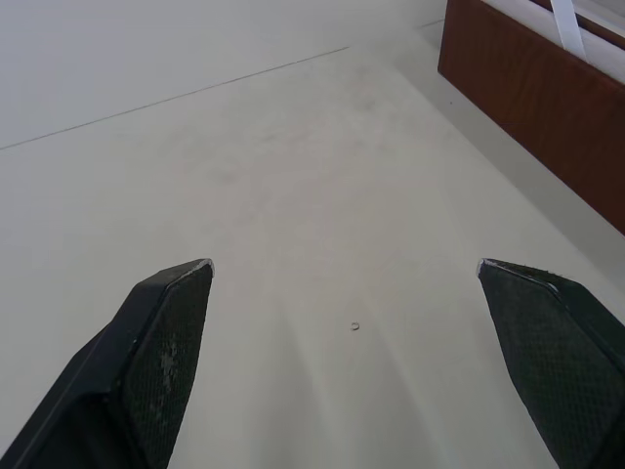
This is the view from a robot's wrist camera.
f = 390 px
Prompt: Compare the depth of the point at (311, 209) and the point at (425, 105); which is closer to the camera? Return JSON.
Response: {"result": "point at (311, 209)"}

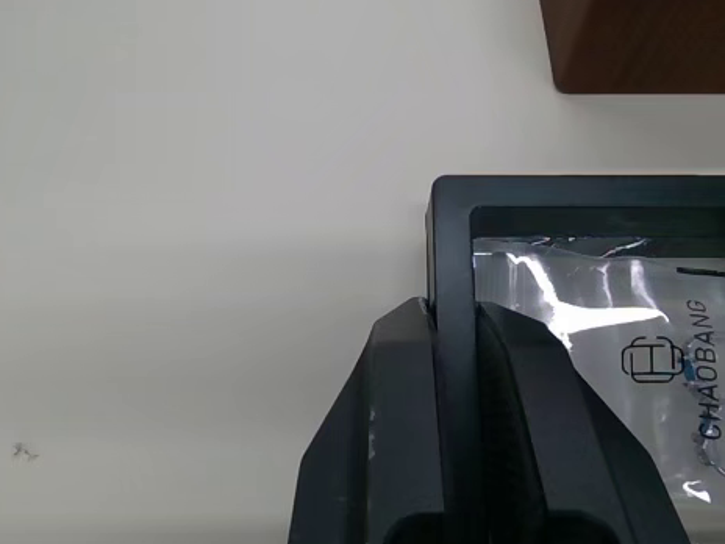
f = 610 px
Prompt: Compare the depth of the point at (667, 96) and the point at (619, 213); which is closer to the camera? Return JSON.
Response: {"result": "point at (619, 213)"}

